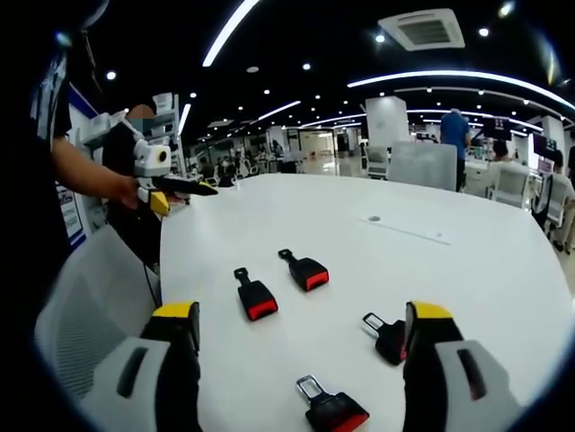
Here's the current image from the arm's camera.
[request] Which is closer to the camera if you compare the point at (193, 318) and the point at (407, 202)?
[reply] point at (193, 318)
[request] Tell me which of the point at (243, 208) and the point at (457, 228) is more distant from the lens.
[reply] point at (243, 208)
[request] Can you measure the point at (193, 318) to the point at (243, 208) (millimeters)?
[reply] 796
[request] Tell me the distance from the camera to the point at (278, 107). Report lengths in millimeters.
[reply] 5324
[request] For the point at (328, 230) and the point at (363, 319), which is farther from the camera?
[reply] point at (328, 230)
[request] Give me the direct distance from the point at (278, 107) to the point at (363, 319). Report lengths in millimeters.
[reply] 6371
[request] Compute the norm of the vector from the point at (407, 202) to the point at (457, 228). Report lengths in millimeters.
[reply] 281
